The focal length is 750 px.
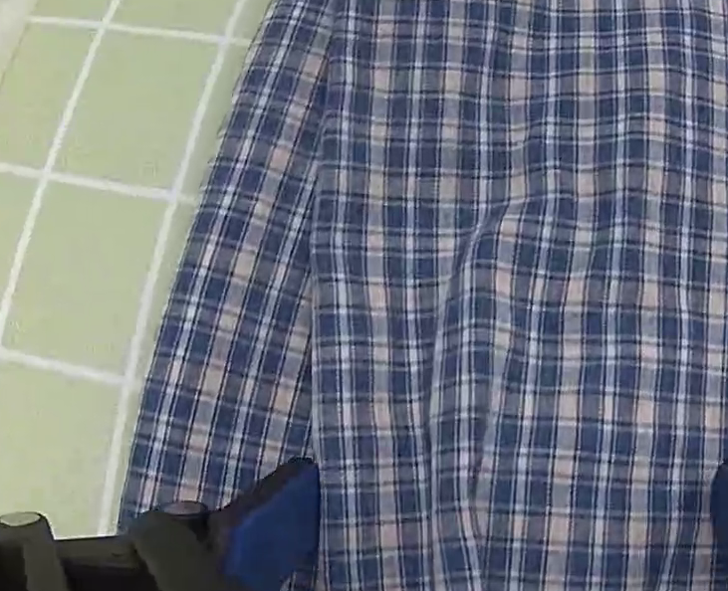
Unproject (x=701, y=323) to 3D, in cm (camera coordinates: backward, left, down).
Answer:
(-15.7, -7.6, 0.7)

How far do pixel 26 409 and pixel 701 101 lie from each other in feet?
0.591

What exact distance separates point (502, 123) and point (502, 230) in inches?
1.08

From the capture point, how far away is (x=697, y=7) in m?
0.169

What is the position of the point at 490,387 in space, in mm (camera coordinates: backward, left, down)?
(-160, -27, 20)

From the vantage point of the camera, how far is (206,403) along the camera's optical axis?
0.161m

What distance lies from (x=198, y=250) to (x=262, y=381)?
0.033 metres

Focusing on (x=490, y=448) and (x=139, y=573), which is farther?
(x=490, y=448)

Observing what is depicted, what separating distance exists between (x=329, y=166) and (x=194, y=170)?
3.7 centimetres

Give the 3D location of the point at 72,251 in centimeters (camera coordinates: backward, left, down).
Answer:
(-17.6, 7.3, -1.1)

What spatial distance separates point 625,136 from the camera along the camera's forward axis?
166 mm

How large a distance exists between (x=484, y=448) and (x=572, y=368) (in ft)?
0.085

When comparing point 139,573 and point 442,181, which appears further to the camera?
point 442,181

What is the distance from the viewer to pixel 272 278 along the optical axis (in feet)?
0.554

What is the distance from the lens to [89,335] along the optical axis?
0.171m

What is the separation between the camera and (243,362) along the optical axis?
0.538 feet

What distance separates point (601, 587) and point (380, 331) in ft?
0.244

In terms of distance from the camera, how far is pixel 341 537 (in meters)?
0.152

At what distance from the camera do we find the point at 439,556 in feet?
0.487

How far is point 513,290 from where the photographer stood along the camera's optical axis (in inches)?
6.45

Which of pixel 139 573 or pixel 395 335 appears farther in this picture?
pixel 395 335
